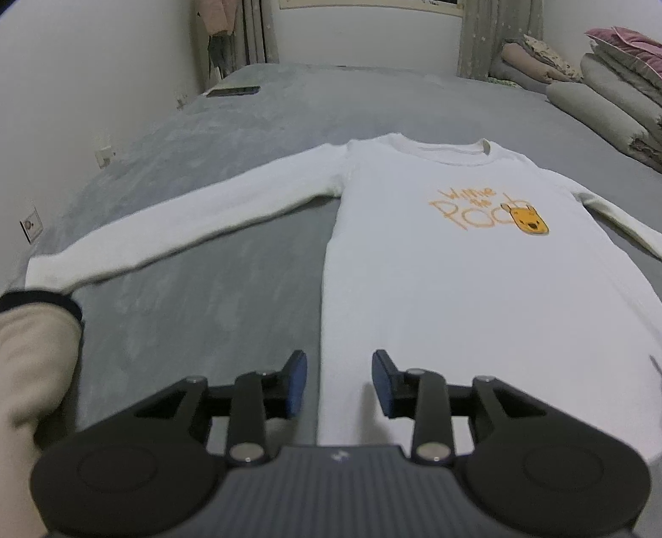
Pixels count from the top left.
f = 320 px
Please identify which of the spot at (194, 168) and the spot at (397, 51) is nearest the camera.
spot at (194, 168)
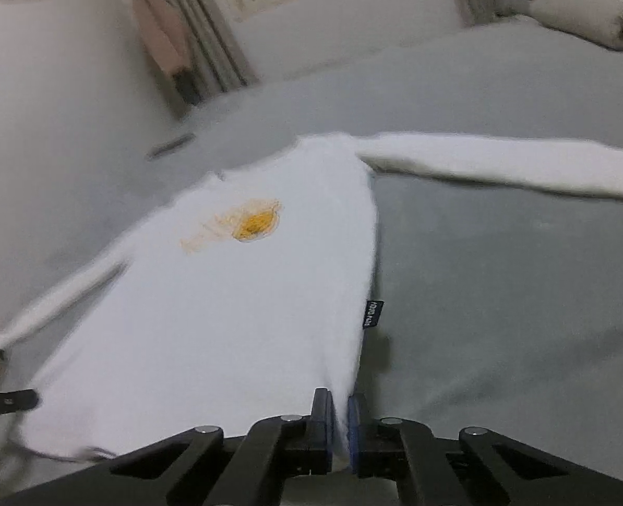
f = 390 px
Please identify which of the spot at (30, 290) and the spot at (156, 296) is nearest the camera.
spot at (156, 296)
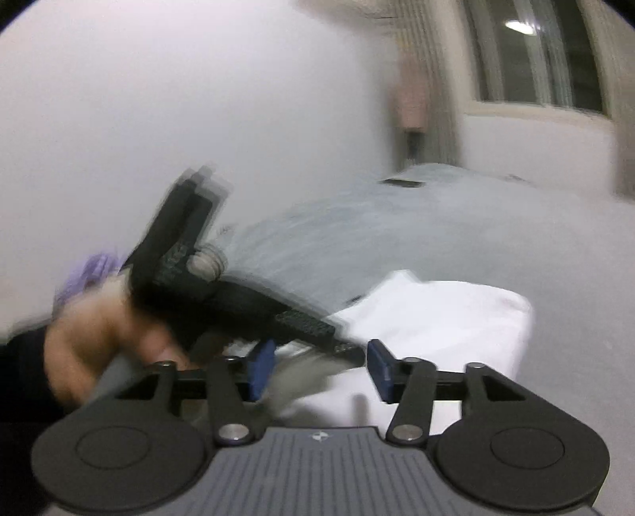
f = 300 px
Please identify which of the spot at (208, 125) and the spot at (360, 271) is nearest the camera.
spot at (360, 271)
